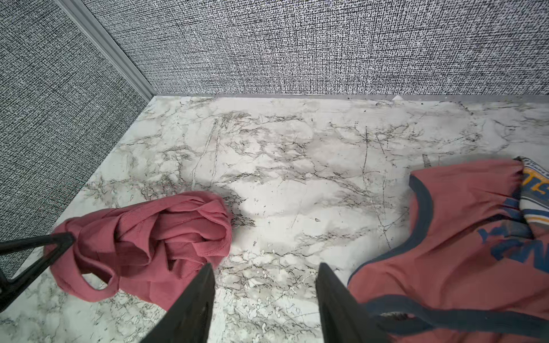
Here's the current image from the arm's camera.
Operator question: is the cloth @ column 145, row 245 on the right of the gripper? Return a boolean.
False
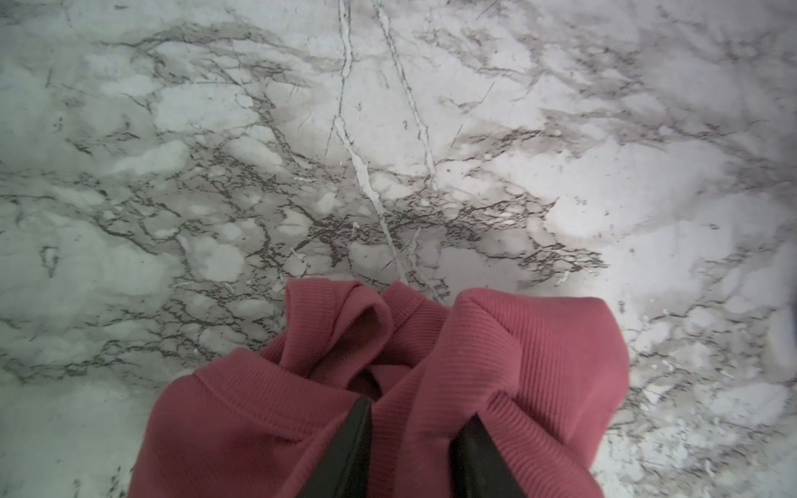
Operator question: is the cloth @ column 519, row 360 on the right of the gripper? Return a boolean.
True
